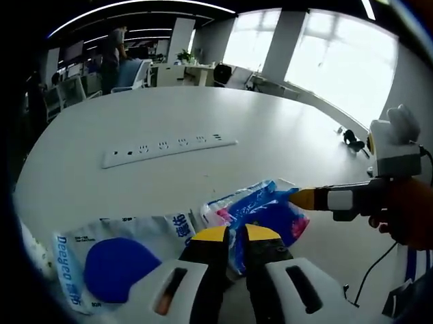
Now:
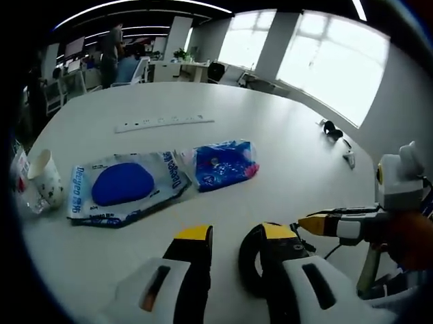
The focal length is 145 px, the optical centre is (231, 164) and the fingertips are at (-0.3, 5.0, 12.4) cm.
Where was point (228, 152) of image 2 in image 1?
[272, 208]
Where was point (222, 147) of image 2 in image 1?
[263, 203]
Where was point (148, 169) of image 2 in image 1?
[152, 248]
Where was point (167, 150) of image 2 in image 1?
[179, 212]
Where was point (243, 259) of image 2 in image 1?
out of view
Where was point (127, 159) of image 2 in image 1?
[119, 229]
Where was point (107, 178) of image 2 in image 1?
[98, 260]
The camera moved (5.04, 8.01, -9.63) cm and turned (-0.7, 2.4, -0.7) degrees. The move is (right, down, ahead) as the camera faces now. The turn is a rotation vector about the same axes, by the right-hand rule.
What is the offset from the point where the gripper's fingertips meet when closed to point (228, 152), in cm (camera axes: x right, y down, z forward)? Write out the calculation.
Match in image 1: (272, 208)
Lens distortion: small
With the camera's turn undone = (272, 208) rotated by (0.7, -2.4, 0.7) degrees = (265, 206)
Parallax in y = 206 − 152 = 54 px
Pixels from centre = 206 − 164 = 42 px
Depth = (focal length × move down − pixels from centre × move ahead) ÷ parallax = (145 × 8.01 − 42 × (-9.63)) ÷ 54 = (1161.45 − (-404.46)) ÷ 54 = 1565.91 ÷ 54 = 29.0 cm
Right of the camera ≈ -0.5 cm
Down from the camera ≈ -2.6 cm
Offset = (right, down, depth) − fingertips = (-0.5, -2.6, 29.0) − (-0.3, 5.0, 12.4) = (-0.2, -7.6, 16.6) cm
Between the fingers? no
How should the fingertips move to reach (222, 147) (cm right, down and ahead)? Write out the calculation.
Match in image 1: (263, 203)
Lens distortion: small
With the camera's turn undone = (263, 203) rotated by (0.7, -2.4, 0.7) degrees = (256, 201)
Parallax in y = 201 − 147 = 54 px
Pixels from centre = 201 − 164 = 37 px
Depth = (focal length × move down − pixels from centre × move ahead) ÷ parallax = (145 × 8.01 − 37 × (-9.63)) ÷ 54 = (1161.45 − (-356.31)) ÷ 54 = 1517.76 ÷ 54 = 28.1 cm
Right of the camera = (x − centre x) × depth ÷ focal length = (222 − 231) × 28.1 ÷ 145 = -1.7 cm
Down from the camera = (y − centre y) × depth ÷ focal length = (147 − 164) × 28.1 ÷ 145 = -3.3 cm
Offset = (right, down, depth) − fingertips = (-1.7, -3.3, 28.1) − (-0.3, 5.0, 12.4) = (-1.4, -8.3, 15.7) cm
Between the fingers? no
